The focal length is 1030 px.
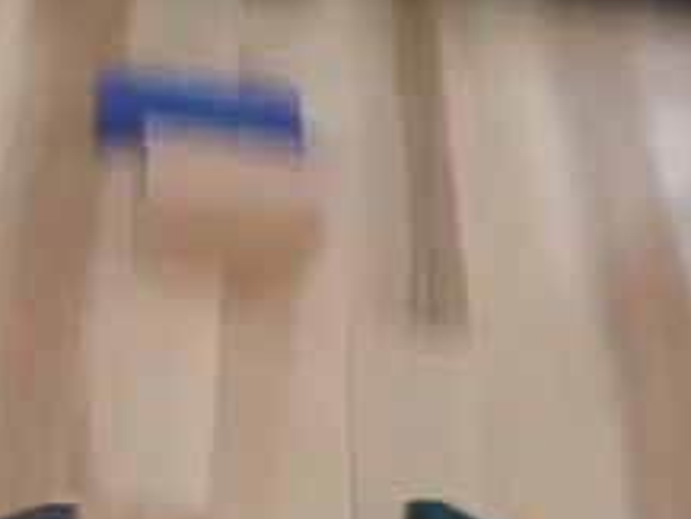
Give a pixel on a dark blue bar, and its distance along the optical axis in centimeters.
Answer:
(202, 103), 36.9 centimeters

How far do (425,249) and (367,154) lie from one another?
0.155ft

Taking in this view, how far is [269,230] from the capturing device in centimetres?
34.9

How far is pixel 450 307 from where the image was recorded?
1.233ft

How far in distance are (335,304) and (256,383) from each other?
0.150 ft

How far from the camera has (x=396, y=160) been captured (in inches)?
16.25

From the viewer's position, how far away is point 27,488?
0.281 metres

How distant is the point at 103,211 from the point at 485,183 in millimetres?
152

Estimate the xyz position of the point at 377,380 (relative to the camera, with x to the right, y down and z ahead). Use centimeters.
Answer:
(0.9, 4.0, 34.6)

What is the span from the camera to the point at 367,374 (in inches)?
13.61

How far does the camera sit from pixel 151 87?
36.9 cm

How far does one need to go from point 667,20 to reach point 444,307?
0.741 feet

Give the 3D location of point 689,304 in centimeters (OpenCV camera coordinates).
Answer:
(12.4, 1.8, 41.3)

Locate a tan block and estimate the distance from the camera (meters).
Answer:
(227, 205), 0.339 meters

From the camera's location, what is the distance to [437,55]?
1.510 feet

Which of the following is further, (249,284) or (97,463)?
(249,284)

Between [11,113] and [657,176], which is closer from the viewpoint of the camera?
[11,113]

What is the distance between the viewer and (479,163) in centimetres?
42.6

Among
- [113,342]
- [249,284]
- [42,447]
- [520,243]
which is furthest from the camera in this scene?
[520,243]
